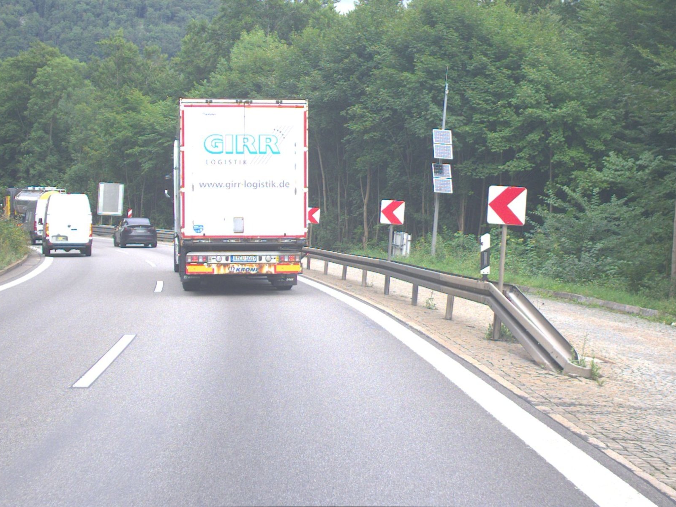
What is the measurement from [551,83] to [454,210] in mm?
10022

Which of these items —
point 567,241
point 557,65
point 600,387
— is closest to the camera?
point 600,387

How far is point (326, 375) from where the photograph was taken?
571 inches

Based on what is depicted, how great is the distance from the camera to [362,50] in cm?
7880

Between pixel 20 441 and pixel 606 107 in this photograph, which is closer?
pixel 20 441

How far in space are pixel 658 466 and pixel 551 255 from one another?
45621mm

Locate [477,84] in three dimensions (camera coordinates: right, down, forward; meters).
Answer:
(6.59, -7.91, 68.28)

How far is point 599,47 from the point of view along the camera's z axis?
240 feet

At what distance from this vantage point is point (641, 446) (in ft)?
33.9

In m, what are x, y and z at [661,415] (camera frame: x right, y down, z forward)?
(2.82, 1.40, 12.65)

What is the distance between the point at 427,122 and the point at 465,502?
6146cm

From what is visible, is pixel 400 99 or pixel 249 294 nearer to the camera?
pixel 249 294

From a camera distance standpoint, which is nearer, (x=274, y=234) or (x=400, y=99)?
(x=274, y=234)

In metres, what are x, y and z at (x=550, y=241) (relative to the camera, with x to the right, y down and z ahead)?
(8.07, -0.44, 54.98)

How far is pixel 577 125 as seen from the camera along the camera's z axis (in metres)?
66.1

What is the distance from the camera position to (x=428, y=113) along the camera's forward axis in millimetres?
67950

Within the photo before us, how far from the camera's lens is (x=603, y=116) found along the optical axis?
222 ft

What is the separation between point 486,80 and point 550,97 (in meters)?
4.37

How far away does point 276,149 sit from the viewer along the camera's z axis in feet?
92.3

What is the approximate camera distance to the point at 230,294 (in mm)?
29375

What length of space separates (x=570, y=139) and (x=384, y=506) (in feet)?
192

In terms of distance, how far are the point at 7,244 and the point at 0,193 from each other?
9.06 m

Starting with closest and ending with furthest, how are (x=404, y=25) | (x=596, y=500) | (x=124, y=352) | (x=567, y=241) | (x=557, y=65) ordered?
(x=596, y=500) < (x=124, y=352) < (x=567, y=241) < (x=557, y=65) < (x=404, y=25)
